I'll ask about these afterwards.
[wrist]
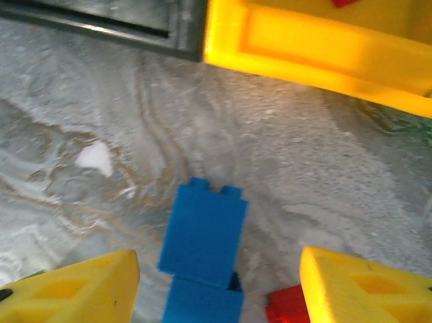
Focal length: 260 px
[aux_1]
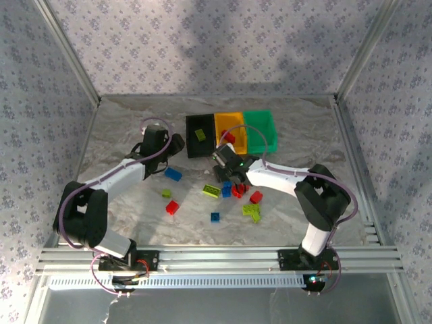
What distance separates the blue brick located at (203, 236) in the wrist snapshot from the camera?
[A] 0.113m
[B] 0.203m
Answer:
A
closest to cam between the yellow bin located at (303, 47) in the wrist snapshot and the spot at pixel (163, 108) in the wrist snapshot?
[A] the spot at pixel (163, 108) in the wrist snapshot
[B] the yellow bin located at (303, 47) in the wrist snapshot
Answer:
B
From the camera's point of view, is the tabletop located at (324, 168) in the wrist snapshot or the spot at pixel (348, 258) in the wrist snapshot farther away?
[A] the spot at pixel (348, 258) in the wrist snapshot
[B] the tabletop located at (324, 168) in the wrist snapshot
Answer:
B
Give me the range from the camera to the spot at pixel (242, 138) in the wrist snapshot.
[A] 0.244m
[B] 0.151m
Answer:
B
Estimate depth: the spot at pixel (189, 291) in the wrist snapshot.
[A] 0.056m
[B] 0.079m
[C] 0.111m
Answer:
C
